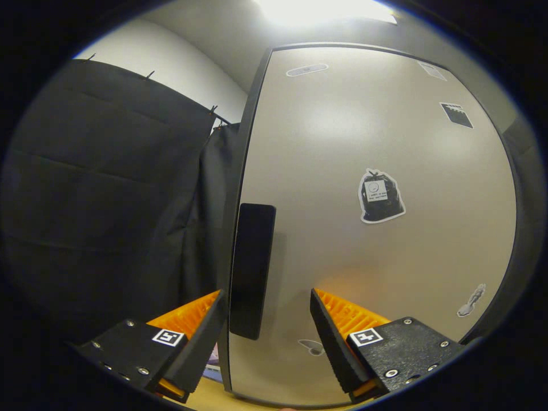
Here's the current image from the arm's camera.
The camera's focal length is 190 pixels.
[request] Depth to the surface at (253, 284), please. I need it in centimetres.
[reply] 13.8 cm
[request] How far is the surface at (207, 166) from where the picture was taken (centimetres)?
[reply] 97.0 cm
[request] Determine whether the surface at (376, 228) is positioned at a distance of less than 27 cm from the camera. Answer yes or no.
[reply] yes
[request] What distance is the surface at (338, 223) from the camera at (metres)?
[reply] 0.158 m
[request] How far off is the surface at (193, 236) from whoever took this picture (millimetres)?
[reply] 805 mm
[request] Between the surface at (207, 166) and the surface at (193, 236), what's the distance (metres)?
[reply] 0.451 m
